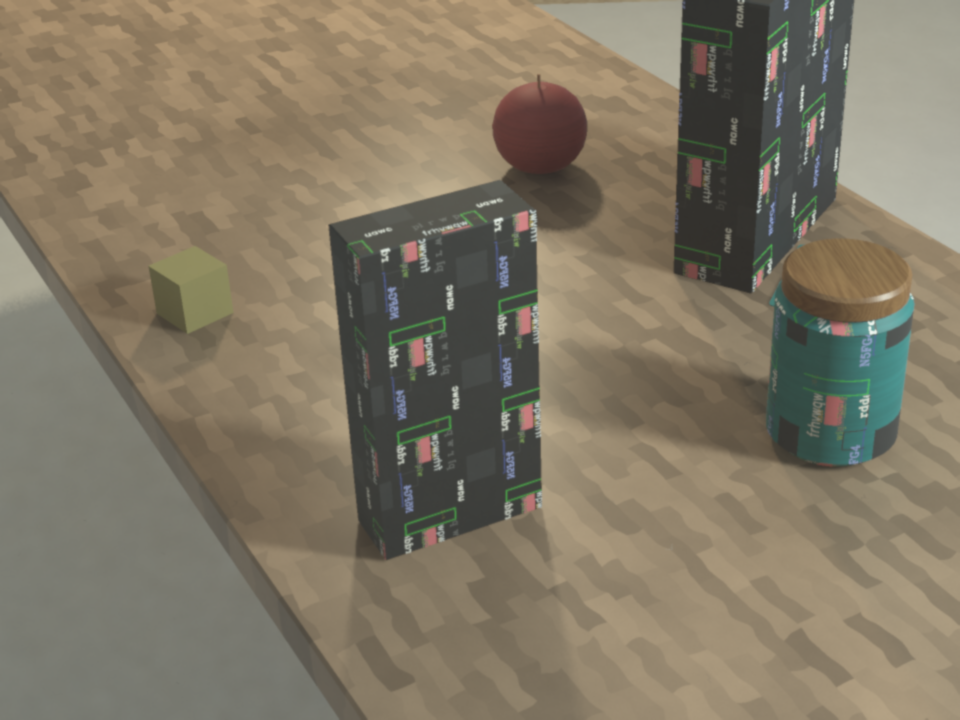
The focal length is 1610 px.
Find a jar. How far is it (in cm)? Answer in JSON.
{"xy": [839, 351], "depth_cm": 85.5}
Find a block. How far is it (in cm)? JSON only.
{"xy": [191, 289], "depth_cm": 103.5}
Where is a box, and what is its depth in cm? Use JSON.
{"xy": [440, 364], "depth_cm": 80.1}
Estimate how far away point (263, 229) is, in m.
1.162
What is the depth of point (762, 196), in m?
1.029
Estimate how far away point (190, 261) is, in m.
1.052
